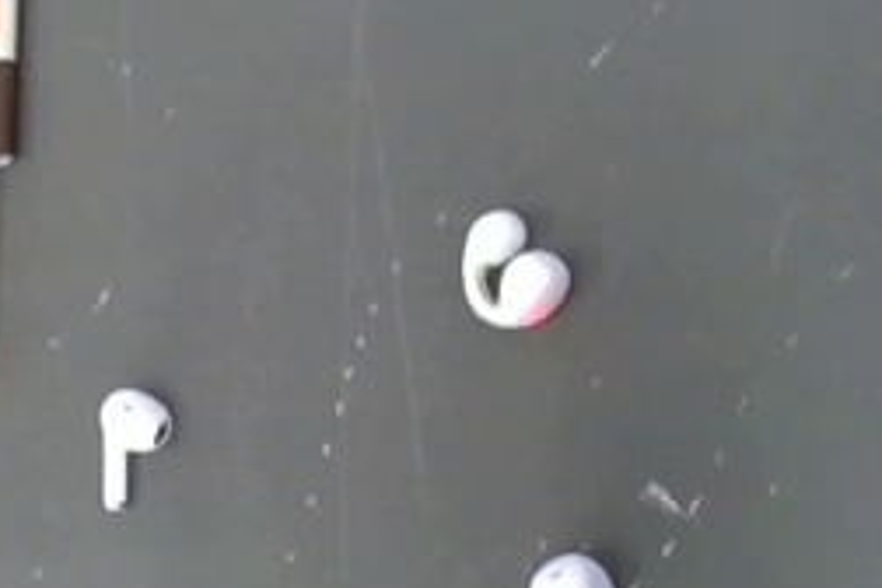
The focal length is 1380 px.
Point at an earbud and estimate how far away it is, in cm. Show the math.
Location: (530, 288)
Endpoints: (468, 236), (548, 315)
Apparent span = sqrt((548 - 468)^2 + (315 - 236)^2) = 112 px
True span ≈ 2.7 cm
Distance = focal length * true span / apparent span = 1380 * 2.7 / 112 = 33.3 cm
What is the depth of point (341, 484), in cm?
33.9
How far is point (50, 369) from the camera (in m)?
0.384
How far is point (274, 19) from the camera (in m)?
0.364
